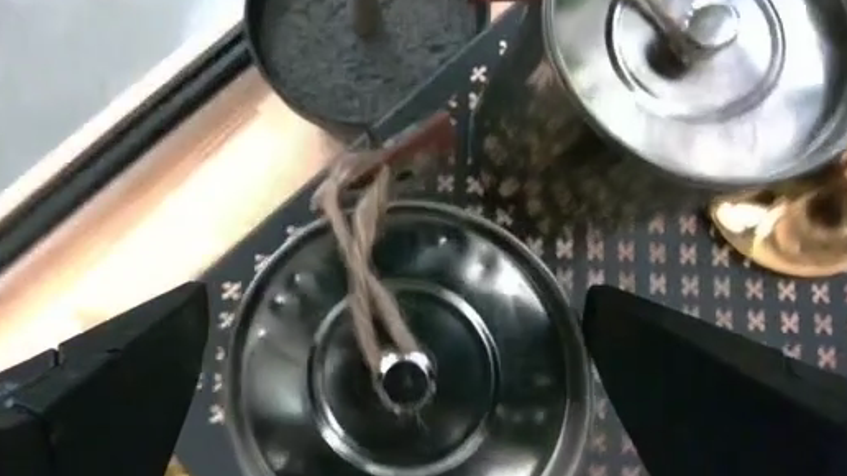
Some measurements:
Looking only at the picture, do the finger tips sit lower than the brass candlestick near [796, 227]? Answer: Yes.
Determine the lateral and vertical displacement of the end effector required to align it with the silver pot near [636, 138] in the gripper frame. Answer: Right: 5.4 centimetres, up: 3.3 centimetres.
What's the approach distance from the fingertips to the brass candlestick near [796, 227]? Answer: 7.7 centimetres.
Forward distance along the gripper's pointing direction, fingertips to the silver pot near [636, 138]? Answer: 2.2 centimetres.
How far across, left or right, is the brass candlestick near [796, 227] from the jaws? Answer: Right: 14.6 centimetres.
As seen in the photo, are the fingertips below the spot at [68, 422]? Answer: No.
